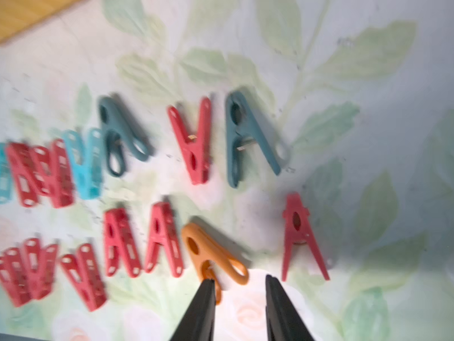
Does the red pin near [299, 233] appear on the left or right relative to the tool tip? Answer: For the red pin near [299, 233], it's right.
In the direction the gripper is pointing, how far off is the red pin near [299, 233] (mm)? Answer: The red pin near [299, 233] is 34 mm ahead.
